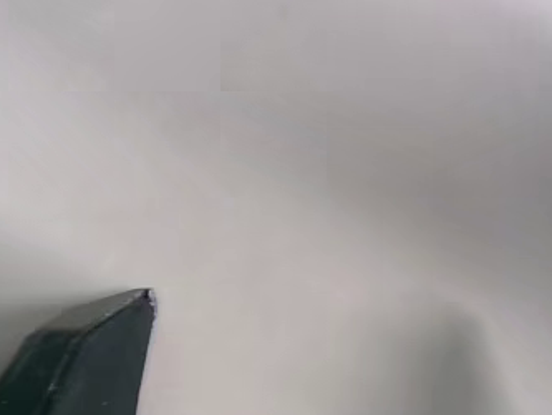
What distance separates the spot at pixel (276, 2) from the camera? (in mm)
156
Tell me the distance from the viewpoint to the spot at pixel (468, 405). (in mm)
107
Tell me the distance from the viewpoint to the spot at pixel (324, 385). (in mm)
102
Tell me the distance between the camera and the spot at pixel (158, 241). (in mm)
109
